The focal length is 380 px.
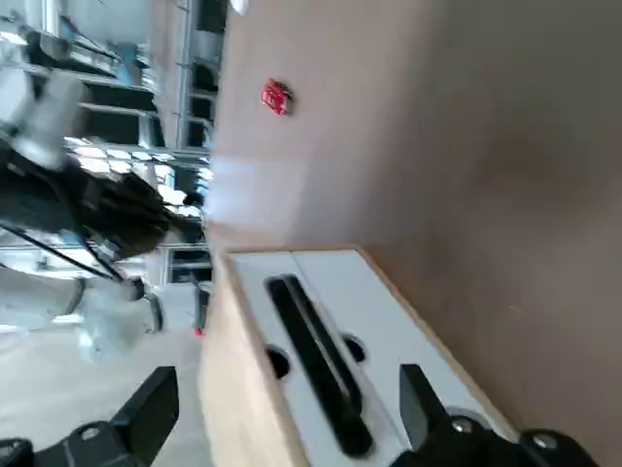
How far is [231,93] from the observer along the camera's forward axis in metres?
1.15

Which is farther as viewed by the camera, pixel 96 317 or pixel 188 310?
pixel 188 310

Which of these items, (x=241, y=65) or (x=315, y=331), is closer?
(x=315, y=331)

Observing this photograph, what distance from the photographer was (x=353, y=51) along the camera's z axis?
56.1 centimetres

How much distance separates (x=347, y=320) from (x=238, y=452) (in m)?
0.17

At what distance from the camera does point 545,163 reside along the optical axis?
0.31 meters

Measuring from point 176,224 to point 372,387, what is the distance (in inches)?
11.03

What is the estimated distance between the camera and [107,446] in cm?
9.0

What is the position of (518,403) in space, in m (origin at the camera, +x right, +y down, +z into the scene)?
(0.184, 0.150, 0.333)

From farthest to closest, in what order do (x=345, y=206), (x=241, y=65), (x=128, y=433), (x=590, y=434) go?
(x=241, y=65), (x=345, y=206), (x=590, y=434), (x=128, y=433)

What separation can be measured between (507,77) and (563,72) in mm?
50

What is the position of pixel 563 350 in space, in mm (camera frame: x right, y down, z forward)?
(201, 93, 299)

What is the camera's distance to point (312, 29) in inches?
26.57

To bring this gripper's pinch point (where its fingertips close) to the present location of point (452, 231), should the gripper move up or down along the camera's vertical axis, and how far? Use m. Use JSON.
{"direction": "up", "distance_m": 0.059}

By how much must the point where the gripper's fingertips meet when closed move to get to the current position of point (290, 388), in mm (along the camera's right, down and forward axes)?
(-10, 75, 162)

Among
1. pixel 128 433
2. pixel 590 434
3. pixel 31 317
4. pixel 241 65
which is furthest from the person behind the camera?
pixel 241 65

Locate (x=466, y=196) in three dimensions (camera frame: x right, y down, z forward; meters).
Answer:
(0.156, -0.040, 0.382)

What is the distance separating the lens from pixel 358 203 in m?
0.56

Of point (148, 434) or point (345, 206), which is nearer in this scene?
point (148, 434)

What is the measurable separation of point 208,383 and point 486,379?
1.112ft

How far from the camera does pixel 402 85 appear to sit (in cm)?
46.5

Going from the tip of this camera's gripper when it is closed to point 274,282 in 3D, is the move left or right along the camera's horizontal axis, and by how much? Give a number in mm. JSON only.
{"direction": "left", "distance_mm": 33}

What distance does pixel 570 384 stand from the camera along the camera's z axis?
0.29 metres

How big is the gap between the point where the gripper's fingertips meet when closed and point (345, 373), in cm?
18.2

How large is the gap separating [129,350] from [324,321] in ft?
1.95

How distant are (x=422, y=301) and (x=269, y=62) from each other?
0.68 m

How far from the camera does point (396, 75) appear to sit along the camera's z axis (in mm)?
476
